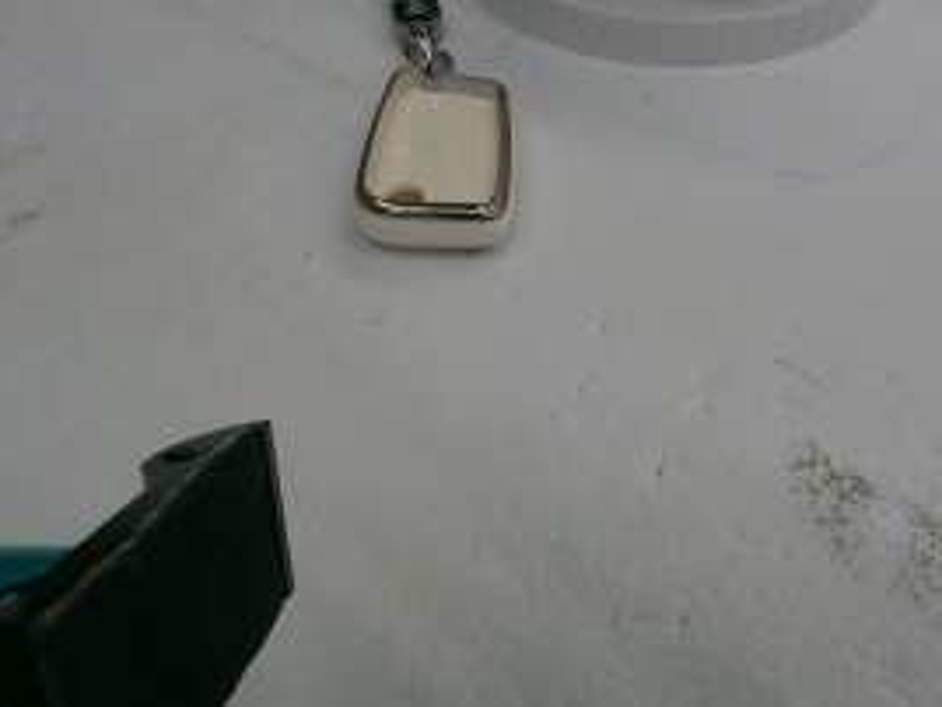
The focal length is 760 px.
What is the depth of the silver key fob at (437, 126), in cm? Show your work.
Physical size ≈ 3.9 cm
Opposite edges: (369, 126), (513, 126)
Apparent size = 513 - 369 = 144 px
Distance from the camera = focal length × physical size / apparent size = 760 × 3.9 / 144 = 20.6 cm
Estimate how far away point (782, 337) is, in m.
0.185
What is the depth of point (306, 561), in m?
0.151
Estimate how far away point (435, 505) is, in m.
0.158
